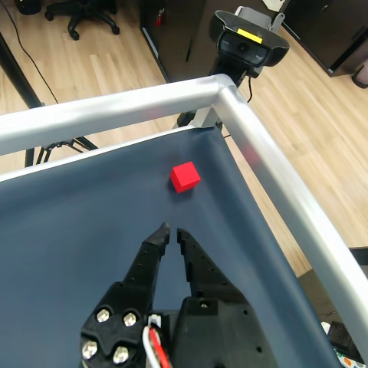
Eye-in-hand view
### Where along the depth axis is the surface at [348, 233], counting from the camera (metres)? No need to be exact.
~1.3 meters

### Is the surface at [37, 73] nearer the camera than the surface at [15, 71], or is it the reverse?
the surface at [15, 71]

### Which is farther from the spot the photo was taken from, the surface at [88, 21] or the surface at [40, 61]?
the surface at [88, 21]

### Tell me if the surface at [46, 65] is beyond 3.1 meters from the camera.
no

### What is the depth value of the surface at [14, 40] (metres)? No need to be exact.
~1.3 meters

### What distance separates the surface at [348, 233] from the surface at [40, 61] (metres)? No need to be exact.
~2.5 meters

